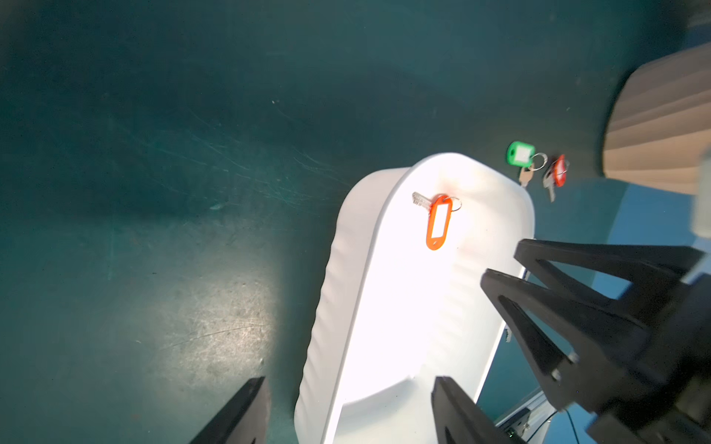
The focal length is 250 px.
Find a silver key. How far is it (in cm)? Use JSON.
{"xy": [549, 182], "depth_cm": 31.8}
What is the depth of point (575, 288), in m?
0.151
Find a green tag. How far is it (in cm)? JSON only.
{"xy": [519, 156], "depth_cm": 26.2}
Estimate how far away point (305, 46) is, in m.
0.141
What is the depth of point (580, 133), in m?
0.325
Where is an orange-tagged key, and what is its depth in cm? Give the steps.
Position in the image: (440, 211)
Edge pixels: (431, 250), (444, 194)
Apparent size = √((444 - 431)² + (250 - 194)²) = 57 px
Physical size ≈ 4.9 cm
Distance = focal length · physical size / apparent size = 250 · 4.9 / 57 = 21.5 cm
